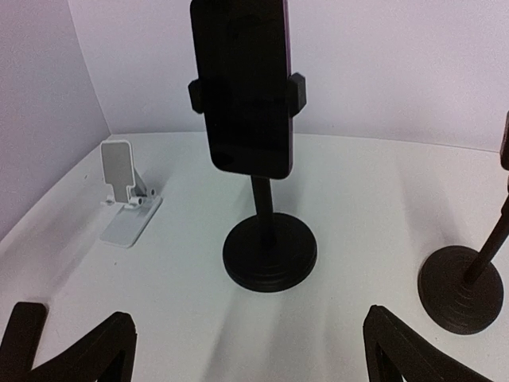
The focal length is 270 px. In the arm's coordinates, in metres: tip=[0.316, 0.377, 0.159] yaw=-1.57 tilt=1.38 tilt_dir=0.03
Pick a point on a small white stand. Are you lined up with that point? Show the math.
Small white stand: at (140, 202)
Where the gripper would land if it went straight down: below the image
Gap right in the image ≈ -0.176 m
Gap up in the image ≈ 0.250 m
Image right, in the arm's axes = (cos(yaw), sin(yaw)) = (cos(-1.57), sin(-1.57)) = (0.001, -1.000)
Image up, in the arm's axes = (-sin(yaw), cos(yaw)) = (1.000, 0.001)
Move = gap right · image right + gap up · image up = -0.176 · (0.001, -1.000) + 0.250 · (1.000, 0.001) = (0.250, 0.176) m
Target = tip + move = (0.316, 0.377) + (0.250, 0.176) = (0.566, 0.553) m
Length of the move = √(0.250² + 0.176²) = 0.306 m
Lined up (within 0.02 m)? 0.306 ≥ 0.02, so no
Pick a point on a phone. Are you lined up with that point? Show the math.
Phone: at (239, 35)
Where the gripper would land if it went straight down: below the image
Gap right in the image ≈ 0.008 m
Gap up in the image ≈ 0.146 m
Image right, in the arm's axes = (cos(yaw), sin(yaw)) = (cos(-1.57), sin(-1.57)) = (0.001, -1.000)
Image up, in the arm's axes = (-sin(yaw), cos(yaw)) = (1.000, 0.001)
Move = gap right · image right + gap up · image up = 0.008 · (0.001, -1.000) + 0.146 · (1.000, 0.001) = (0.146, -0.008) m
Target = tip + move = (0.316, 0.377) + (0.146, -0.008) = (0.462, 0.369) m
Length of the move = √(0.146² + (-0.008)²) = 0.146 m
Lined up (within 0.02 m)? 0.146 ≥ 0.02, so no
